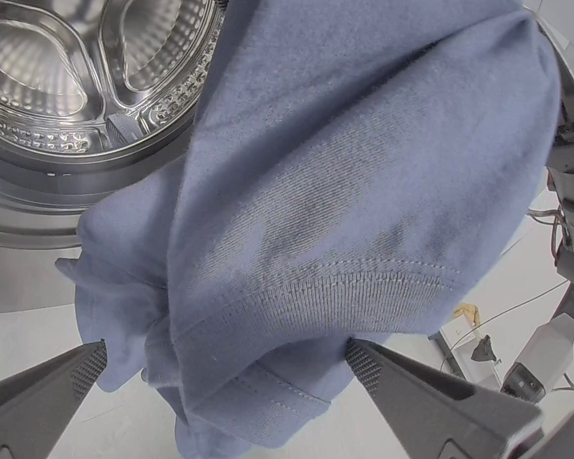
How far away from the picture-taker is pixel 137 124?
0.451 m

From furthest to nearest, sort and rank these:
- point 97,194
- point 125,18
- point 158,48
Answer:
point 158,48
point 125,18
point 97,194

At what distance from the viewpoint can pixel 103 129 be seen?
0.426m

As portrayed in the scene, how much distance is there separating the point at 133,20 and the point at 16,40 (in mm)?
210

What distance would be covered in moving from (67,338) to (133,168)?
0.372 m

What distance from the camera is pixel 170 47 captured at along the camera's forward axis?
0.410m

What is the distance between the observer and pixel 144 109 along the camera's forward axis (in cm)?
46.5

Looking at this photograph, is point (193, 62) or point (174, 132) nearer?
point (174, 132)

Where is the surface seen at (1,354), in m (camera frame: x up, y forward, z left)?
(-0.230, 0.235, 0.460)

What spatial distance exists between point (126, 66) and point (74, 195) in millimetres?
337

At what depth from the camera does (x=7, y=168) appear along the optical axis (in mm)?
157

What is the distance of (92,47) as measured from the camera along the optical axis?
0.301m

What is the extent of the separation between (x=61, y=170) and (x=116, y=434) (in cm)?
46.7

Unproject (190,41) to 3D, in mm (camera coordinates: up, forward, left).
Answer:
(384, 415, 176)

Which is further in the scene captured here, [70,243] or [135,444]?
[135,444]

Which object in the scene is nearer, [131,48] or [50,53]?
[50,53]

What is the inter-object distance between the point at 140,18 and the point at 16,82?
25.2 centimetres

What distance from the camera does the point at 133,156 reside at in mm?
298

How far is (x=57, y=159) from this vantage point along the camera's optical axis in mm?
229

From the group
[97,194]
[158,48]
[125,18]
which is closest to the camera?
[97,194]

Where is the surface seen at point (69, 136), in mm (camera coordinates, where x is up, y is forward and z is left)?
(183, 363, 414)

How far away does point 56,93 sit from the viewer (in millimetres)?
308

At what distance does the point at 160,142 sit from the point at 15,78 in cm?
30.5
